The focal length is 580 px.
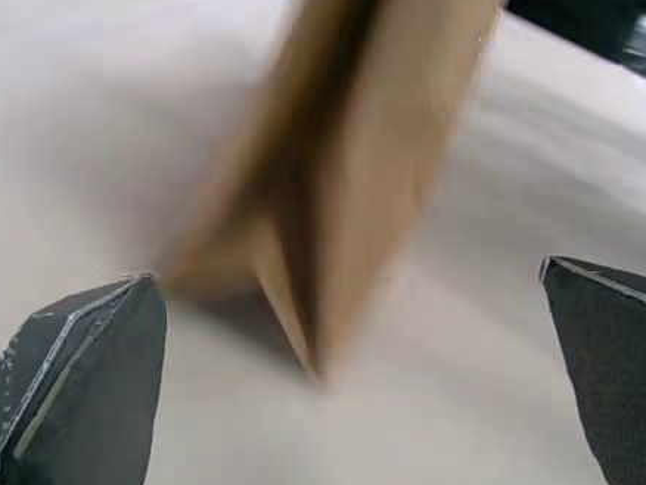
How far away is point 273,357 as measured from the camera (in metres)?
0.176

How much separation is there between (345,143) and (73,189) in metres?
0.105

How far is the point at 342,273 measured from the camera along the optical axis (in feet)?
0.577

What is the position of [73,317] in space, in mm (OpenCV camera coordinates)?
(-32, 10, 72)

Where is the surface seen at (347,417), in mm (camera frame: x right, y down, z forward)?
(7, 51, 169)

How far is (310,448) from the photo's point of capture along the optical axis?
0.157 meters

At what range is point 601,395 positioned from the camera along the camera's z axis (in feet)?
0.277

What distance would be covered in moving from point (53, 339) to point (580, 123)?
452 mm

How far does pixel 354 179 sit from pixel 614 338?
0.093 meters

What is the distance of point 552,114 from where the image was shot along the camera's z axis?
43.8 centimetres

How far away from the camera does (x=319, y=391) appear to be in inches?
6.80

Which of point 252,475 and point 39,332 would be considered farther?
point 252,475

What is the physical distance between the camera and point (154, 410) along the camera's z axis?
91 mm

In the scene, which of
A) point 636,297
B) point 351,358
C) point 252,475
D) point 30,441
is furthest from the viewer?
point 351,358

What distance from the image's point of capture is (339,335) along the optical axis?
183 millimetres

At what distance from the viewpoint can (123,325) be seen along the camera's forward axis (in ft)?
0.251

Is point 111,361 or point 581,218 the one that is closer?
point 111,361

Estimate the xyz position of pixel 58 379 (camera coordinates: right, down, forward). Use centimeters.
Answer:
(-2.8, 1.5, 6.1)

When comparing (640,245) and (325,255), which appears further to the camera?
(640,245)

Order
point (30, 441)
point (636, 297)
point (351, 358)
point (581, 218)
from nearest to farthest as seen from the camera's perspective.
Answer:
point (30, 441) < point (636, 297) < point (351, 358) < point (581, 218)

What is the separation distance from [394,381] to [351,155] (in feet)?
0.241

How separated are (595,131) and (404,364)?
331 millimetres

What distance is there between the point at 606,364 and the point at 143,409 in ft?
0.218
